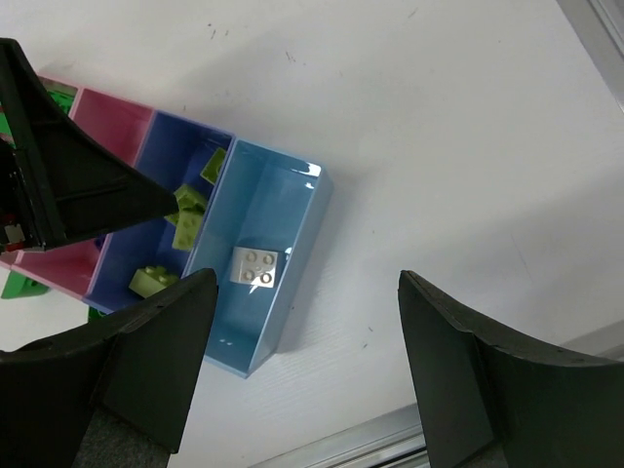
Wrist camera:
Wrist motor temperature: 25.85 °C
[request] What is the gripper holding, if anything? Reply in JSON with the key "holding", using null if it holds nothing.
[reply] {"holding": null}
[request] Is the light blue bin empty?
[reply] No, there is a grey brick in it.
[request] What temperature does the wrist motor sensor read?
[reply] 25.85 °C
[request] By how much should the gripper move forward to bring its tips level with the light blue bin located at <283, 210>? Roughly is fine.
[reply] 16 centimetres
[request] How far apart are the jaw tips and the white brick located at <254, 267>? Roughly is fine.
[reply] 19 centimetres
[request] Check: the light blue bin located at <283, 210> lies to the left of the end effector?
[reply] yes
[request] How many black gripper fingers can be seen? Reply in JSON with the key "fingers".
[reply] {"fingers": 3}
